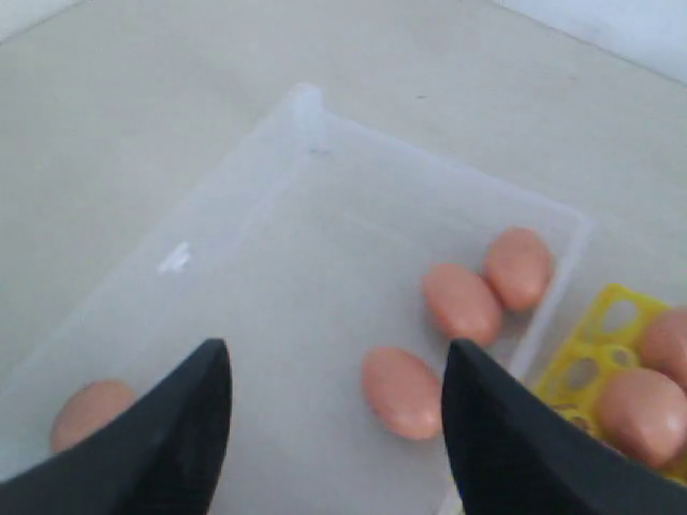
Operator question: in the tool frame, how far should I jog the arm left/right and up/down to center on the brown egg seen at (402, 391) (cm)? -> Move 3.6 cm to the right and 11.5 cm down.
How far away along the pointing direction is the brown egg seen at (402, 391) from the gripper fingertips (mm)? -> 148 mm from the fingertips.
